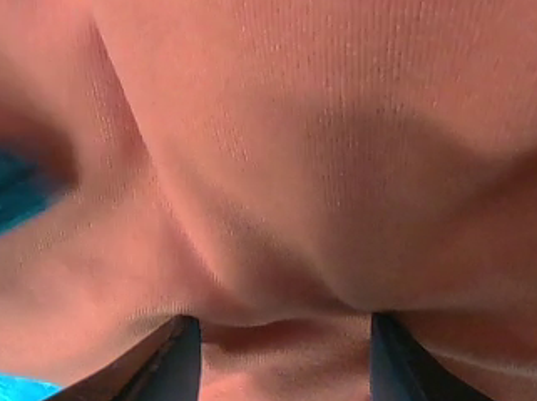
The camera sees the orange cloth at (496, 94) at a depth of nine centimetres.
Compared with the jaws, the orange cloth is off to the right.
